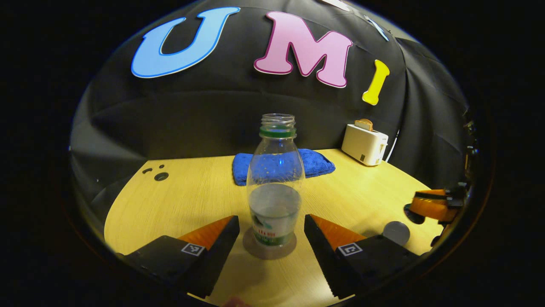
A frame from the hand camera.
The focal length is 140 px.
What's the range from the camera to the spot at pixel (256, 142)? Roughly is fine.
468 mm or so.

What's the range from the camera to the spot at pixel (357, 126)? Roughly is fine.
516 mm or so.

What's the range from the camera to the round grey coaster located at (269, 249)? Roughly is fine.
168 mm or so.

